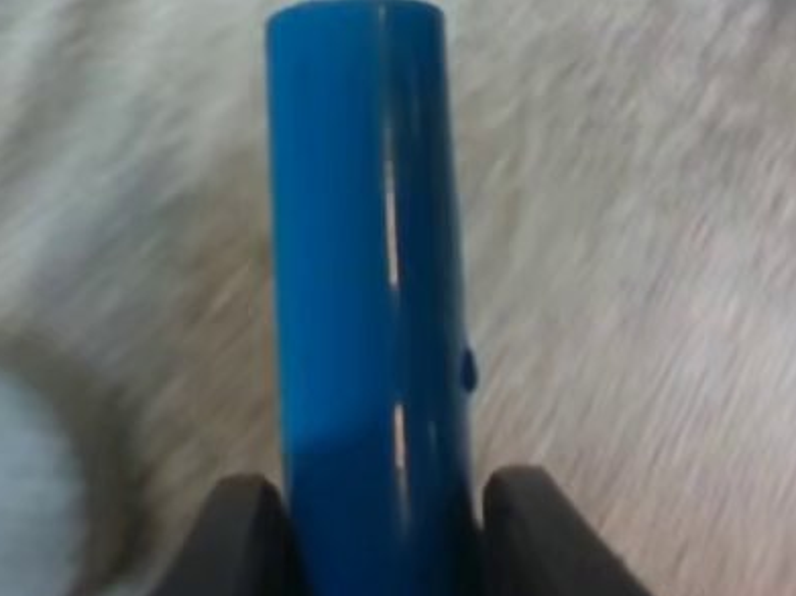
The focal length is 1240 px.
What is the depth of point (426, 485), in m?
0.10
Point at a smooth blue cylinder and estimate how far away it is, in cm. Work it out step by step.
Location: (375, 359)
Edge pixels: (280, 328), (461, 321)
Size in the image = sqrt((461 - 280)^2 + (328 - 321)^2) = 181 px
Actual size ≈ 1.5 cm
Depth = focal length * actual size / size in the image = 1240 * 1.5 / 181 = 10.3 cm
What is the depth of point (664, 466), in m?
0.18
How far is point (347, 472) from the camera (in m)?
0.10
